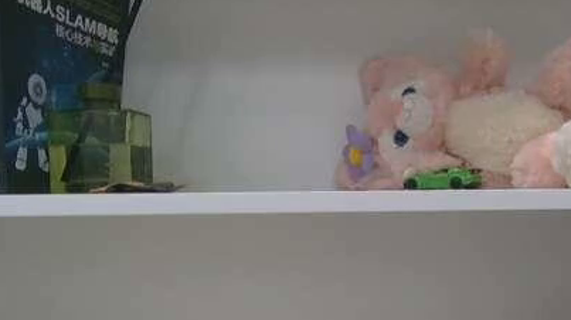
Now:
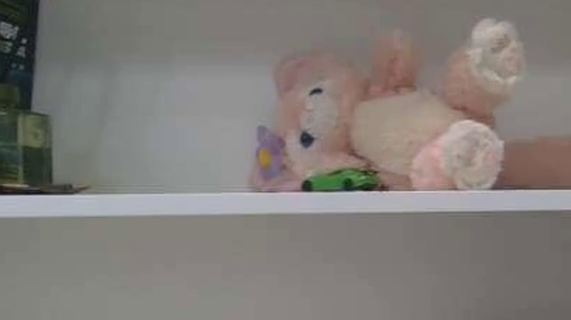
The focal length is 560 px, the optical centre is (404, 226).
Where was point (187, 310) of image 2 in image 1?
[271, 308]
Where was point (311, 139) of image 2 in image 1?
[405, 138]
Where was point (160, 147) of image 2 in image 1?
[246, 146]
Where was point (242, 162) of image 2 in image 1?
[327, 160]
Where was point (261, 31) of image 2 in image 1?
[346, 32]
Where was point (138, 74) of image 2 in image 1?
[224, 74]
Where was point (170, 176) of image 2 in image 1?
[256, 174]
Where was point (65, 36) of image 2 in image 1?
[154, 36]
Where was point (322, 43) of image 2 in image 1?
[405, 43]
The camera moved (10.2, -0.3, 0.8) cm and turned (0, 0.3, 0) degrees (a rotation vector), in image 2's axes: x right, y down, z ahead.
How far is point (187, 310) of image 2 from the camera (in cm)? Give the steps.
Same point in image 1: (271, 308)
Lens distortion: small
Without the rotation = (271, 308) rotated by (0, -0.3, 0) degrees = (268, 308)
Shift in x = 268 - 187 = 81 px
Pixels from centre = 268 - 404 = -136 px
Depth = (focal length · move right - pixels from centre · move ahead) / shift = (560 · 10.2 - (-136) · 0.8) / 81 = (5712 - (-108.8)) / 81 = 5820.8 / 81 = 71.9 cm
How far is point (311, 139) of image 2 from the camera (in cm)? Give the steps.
Same point in image 1: (405, 138)
Lens distortion: small
Without the rotation = (405, 138) rotated by (0, -0.3, 0) degrees = (402, 138)
Shift in x = 402 - 311 = 91 px
Pixels from centre = 402 - 404 = -2 px
Depth = (focal length · move right - pixels from centre · move ahead) / shift = (560 · 10.2 - (-2) · 0.8) / 91 = (5712 - (-1.6)) / 91 = 5713.6 / 91 = 62.8 cm
